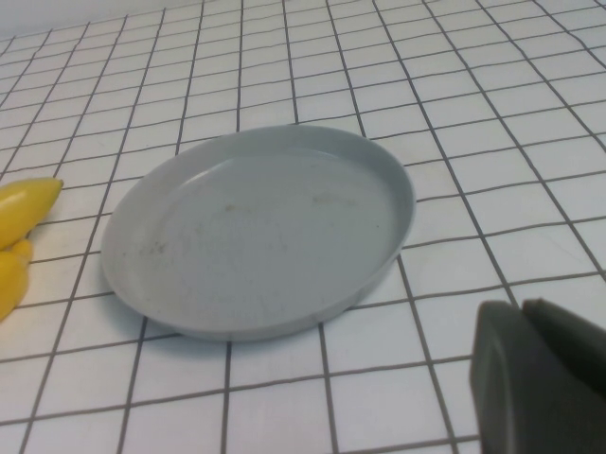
<question>checking depth order, the spot at pixel (134,308) or the grey plate at (257,237) nearer the camera?</question>
<answer>The spot at pixel (134,308).</answer>
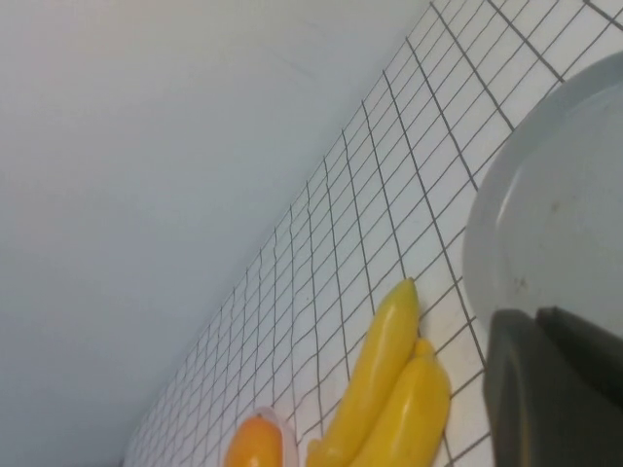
<question>checking depth order, the grey plate at (545,224) or the spot at pixel (69,420) nearer the camera?</question>
<answer>The grey plate at (545,224).</answer>
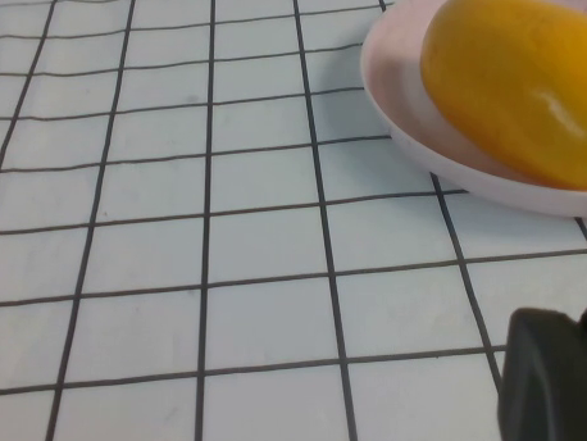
<question>checking depth order, the spot at pixel (183,427) or the pink plate at (403,116) nearer the camera?</question>
<answer>The spot at pixel (183,427).</answer>
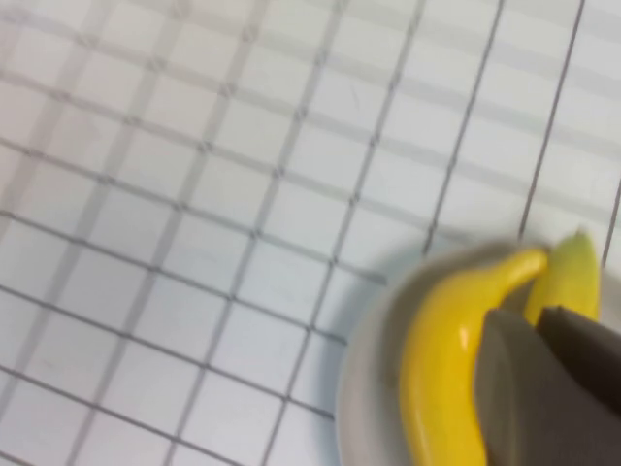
<question>checking depth order, the spot at pixel (488,144) or the bananas at (441,360) nearer the camera?</question>
<answer>The bananas at (441,360).</answer>
